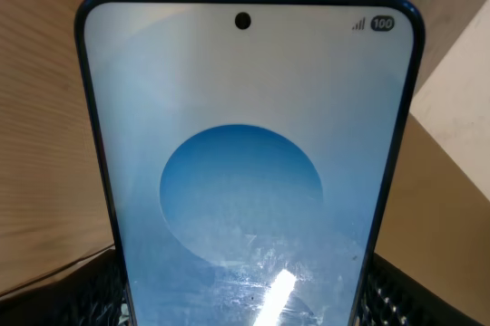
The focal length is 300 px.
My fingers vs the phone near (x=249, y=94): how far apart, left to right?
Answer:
Right 0.2 centimetres
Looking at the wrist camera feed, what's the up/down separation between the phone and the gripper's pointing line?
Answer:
Up 5.7 centimetres
